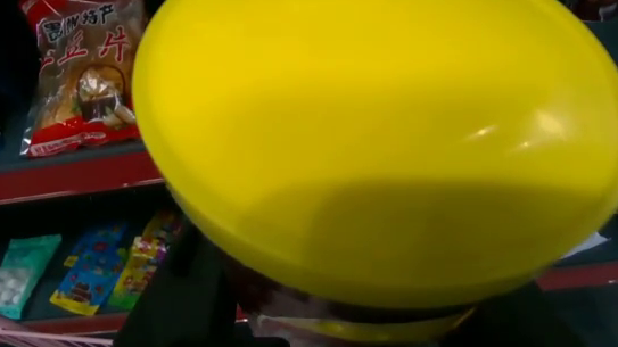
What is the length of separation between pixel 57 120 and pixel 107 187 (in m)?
0.111

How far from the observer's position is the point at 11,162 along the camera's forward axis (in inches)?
19.16

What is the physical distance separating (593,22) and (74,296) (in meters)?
1.024

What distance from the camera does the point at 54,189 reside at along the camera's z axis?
0.462 meters

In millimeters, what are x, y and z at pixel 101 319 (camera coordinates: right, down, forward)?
(-429, 304, 752)

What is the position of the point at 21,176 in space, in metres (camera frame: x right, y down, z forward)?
(-0.369, 0.004, 0.465)

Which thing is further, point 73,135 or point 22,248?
point 22,248

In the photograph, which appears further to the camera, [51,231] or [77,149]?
[51,231]

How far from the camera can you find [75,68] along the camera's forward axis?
1.541ft

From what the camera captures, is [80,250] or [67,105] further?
[80,250]

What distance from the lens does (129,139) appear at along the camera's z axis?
460 millimetres

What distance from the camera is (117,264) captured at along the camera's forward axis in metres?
0.810

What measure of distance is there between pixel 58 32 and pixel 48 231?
648mm

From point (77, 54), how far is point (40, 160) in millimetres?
147

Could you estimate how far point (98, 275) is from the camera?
792 millimetres

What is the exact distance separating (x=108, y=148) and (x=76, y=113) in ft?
0.204

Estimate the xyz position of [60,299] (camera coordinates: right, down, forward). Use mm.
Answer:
(-527, 270, 769)

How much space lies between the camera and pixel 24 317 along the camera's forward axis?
0.793 metres

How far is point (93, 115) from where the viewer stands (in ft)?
1.494

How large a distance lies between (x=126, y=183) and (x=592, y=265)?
80.9 cm

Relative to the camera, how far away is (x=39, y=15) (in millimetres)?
506
